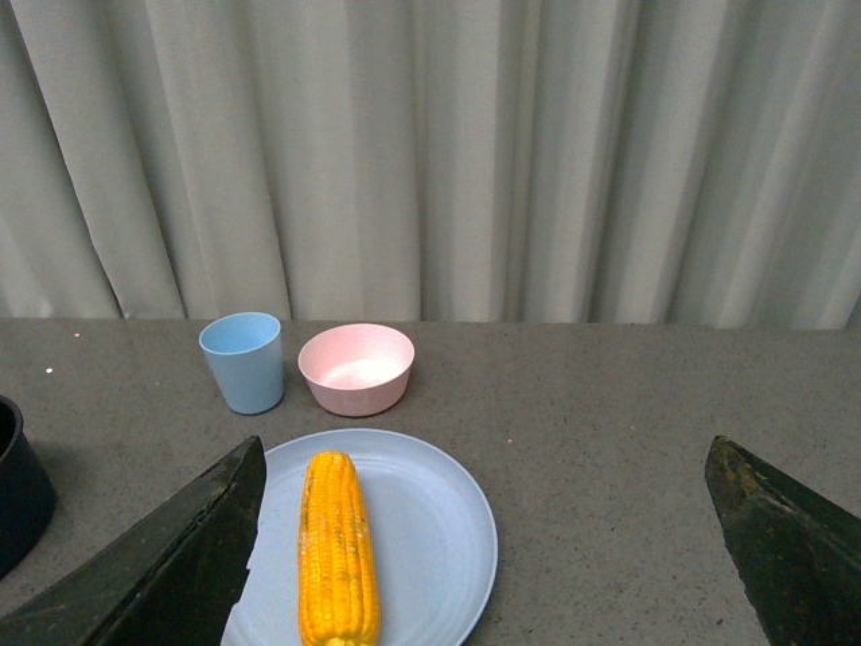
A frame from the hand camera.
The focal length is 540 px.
<question>How far is the corn from the closed-fingertip point along each camera axis (x right, y down, z forward)? Report x, y, z in cm, measured from the fingertips.</question>
<answer>(-6.2, 13.8, 21.6)</answer>
